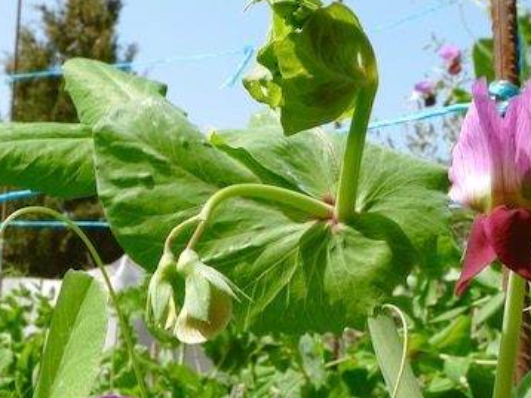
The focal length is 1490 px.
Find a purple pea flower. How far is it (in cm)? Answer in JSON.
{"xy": [510, 178], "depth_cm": 28.2}
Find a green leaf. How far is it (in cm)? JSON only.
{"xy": [263, 235], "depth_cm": 31.2}
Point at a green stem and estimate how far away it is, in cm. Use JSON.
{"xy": [502, 394], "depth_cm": 29.6}
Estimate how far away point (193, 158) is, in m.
0.30
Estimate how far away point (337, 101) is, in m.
0.29
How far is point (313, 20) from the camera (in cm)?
27.8
